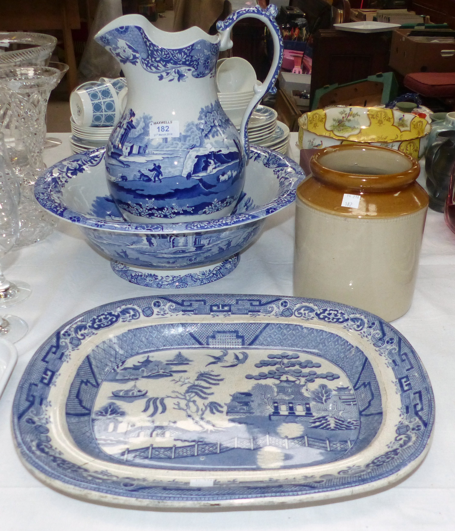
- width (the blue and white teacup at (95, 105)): 88 mm
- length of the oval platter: 465 mm
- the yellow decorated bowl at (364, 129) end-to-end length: 227 mm
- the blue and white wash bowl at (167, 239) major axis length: 337 mm
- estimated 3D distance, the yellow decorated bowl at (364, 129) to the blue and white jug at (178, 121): 498 mm
